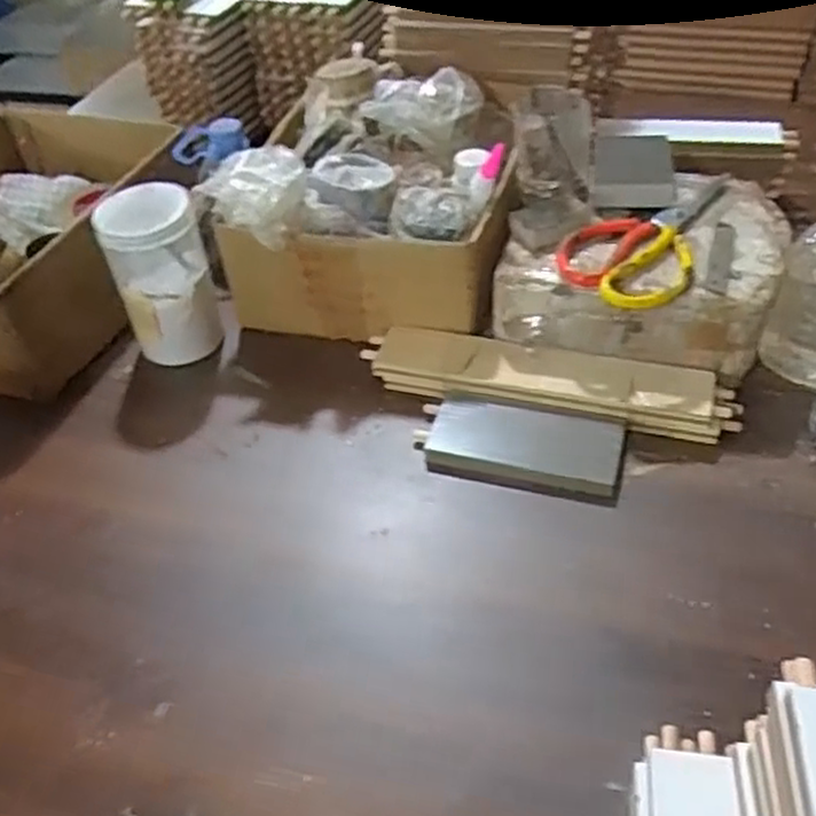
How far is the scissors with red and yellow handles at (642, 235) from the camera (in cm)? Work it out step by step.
Edges: (556, 254), (725, 191)
Real span: about 15.8 cm
Span in the image = sqrt((725 - 556)^2 + (254 - 191)^2) = 180 px
Focal length: about 830 px
Distance from the camera = focal length * real span / span in the image = 830 * 15.8 / 180 = 72.9 cm
